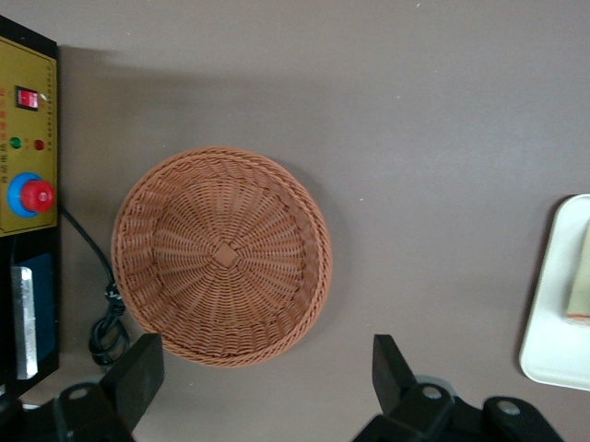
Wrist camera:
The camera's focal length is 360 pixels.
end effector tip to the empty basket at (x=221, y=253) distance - 34.9cm.
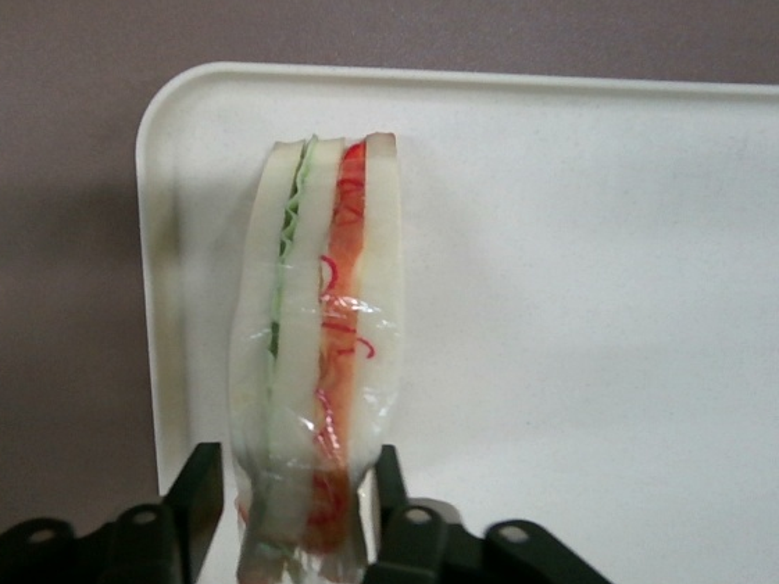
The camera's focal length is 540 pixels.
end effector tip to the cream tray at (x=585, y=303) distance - 14.2cm.
